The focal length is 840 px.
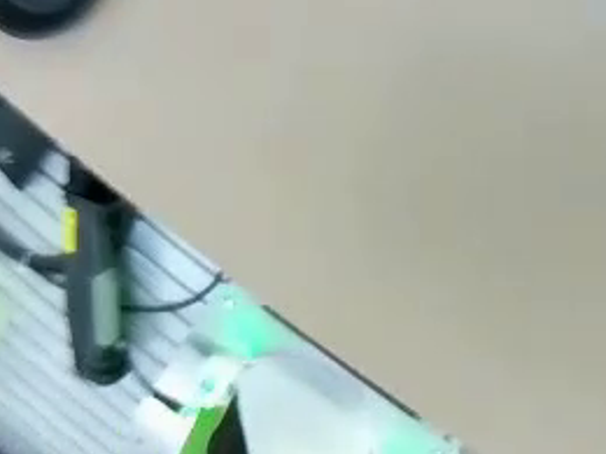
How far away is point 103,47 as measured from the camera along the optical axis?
1.528 feet

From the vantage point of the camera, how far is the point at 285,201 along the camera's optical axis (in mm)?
462

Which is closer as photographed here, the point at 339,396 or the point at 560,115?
the point at 560,115

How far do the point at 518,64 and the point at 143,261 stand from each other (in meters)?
0.420

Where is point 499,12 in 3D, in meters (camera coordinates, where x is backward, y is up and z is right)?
(-0.377, 0.100, 0.090)

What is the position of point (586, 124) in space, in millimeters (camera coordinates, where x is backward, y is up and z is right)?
(-383, 49, 134)

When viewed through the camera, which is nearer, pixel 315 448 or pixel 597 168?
pixel 597 168

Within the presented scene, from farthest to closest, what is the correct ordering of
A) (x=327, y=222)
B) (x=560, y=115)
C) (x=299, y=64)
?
(x=327, y=222)
(x=299, y=64)
(x=560, y=115)

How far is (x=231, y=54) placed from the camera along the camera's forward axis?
43.8 cm

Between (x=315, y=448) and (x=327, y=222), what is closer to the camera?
(x=327, y=222)

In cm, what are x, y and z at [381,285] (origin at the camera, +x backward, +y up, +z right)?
(-46.1, -3.2, 4.2)

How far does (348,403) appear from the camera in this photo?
26.36 inches

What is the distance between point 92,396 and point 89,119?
399mm

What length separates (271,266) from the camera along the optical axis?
0.483 m

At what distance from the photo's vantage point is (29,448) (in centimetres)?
89.0

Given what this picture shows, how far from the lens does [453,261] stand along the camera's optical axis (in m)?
0.440

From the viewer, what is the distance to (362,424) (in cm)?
67.1

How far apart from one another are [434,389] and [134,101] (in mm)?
239

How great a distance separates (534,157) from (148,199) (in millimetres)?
228

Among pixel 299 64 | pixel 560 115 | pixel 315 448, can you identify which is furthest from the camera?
pixel 315 448

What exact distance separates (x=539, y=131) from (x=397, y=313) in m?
0.134

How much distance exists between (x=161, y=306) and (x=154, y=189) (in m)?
0.250

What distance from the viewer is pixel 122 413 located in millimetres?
799
